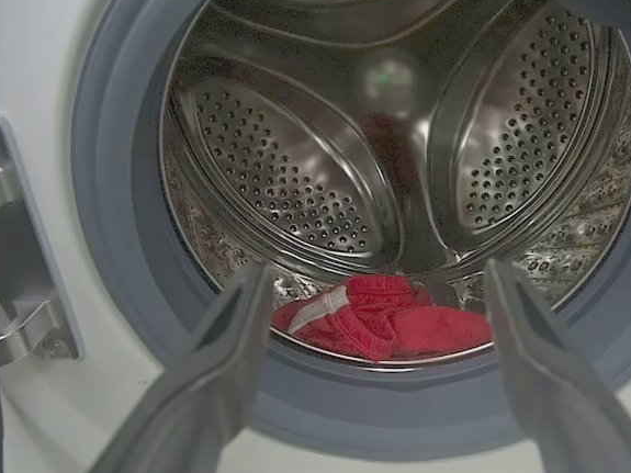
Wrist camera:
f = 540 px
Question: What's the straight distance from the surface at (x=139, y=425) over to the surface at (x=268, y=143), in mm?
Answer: 629

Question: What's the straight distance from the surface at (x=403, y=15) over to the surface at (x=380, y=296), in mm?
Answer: 318

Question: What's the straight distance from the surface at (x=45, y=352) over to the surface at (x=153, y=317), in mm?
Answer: 70

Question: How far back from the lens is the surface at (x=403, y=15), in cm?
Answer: 58

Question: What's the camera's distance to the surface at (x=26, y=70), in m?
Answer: 0.27

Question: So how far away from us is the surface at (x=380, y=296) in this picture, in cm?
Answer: 47

